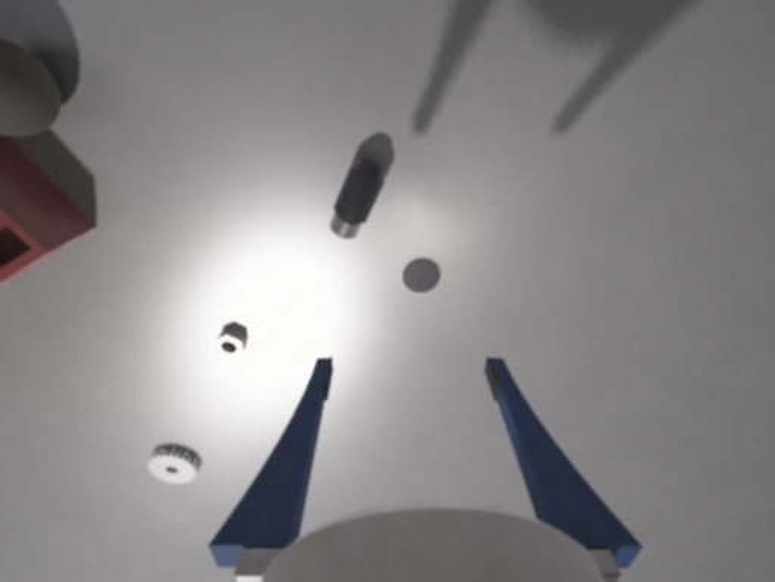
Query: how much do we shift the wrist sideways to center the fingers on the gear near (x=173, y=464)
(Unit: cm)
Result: left by 21.2 centimetres
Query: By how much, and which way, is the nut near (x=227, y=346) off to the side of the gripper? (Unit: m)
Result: left by 0.131 metres
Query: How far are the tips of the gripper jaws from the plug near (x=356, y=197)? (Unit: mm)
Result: 97 millimetres
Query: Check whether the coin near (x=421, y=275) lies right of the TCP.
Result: yep
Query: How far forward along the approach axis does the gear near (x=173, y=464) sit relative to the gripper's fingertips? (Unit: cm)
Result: 9.6 centimetres
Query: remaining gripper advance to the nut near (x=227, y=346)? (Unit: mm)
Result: 98 millimetres
